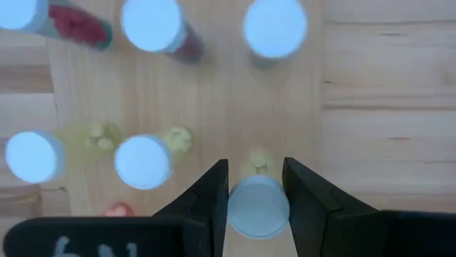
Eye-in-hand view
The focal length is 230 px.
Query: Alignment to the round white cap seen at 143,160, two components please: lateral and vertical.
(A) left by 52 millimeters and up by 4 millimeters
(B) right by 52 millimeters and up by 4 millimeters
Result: A
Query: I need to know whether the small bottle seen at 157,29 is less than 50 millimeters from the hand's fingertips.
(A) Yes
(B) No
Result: B
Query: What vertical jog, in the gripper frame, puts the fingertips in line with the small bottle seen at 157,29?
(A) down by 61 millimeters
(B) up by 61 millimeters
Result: B
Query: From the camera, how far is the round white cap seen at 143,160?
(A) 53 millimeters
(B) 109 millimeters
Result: B
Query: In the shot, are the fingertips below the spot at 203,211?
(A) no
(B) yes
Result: A
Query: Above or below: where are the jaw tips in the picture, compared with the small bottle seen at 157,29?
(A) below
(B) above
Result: A
